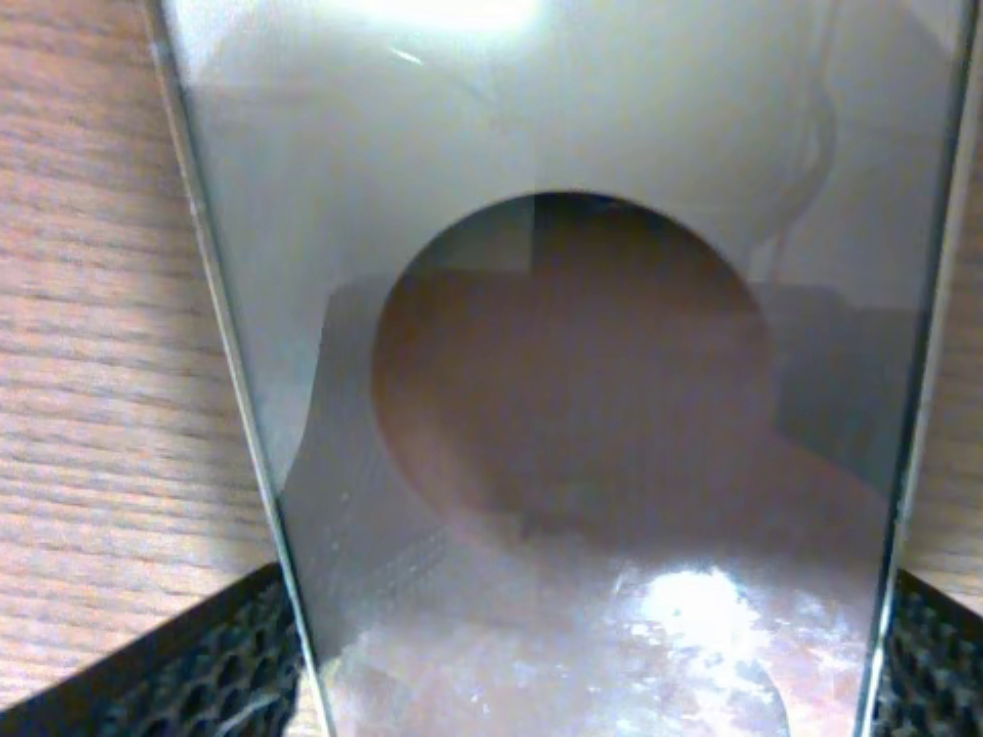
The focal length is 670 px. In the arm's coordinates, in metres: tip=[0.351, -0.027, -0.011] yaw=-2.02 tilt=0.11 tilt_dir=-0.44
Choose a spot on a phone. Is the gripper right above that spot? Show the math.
Phone: at (580, 215)
Going straight down, the gripper lands at: (582, 604)
Gap right in the picture ≈ -0.001 m
Gap up in the picture ≈ 0.054 m
Picture right, in the arm's axes = (cos(yaw), sin(yaw)) = (cos(-2.02), sin(-2.02)) = (-0.434, -0.901)
Picture up, in the arm's axes = (-sin(yaw), cos(yaw)) = (0.901, -0.434)
Move = gap right · picture right + gap up · picture up = -0.001 · (-0.434, -0.901) + 0.054 · (0.901, -0.434) = (0.049, -0.023) m
New position = tip + move = (0.351, -0.027) + (0.049, -0.023) = (0.400, -0.050) m
Length of the move = √(0.049² + (-0.023)²) = 0.054 m
Lined up (within 0.02 m)? 0.054 ≥ 0.02, so no
